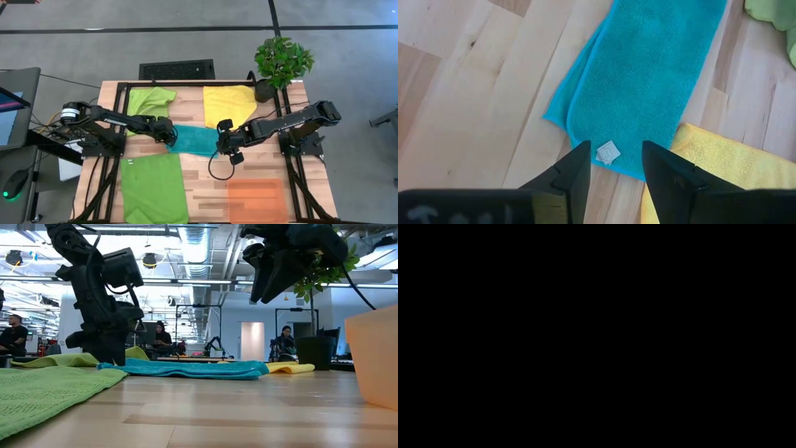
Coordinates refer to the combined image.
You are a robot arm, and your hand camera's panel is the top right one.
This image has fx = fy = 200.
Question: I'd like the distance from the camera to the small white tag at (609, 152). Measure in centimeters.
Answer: 23.3 cm

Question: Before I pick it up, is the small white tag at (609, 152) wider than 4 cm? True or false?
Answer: false

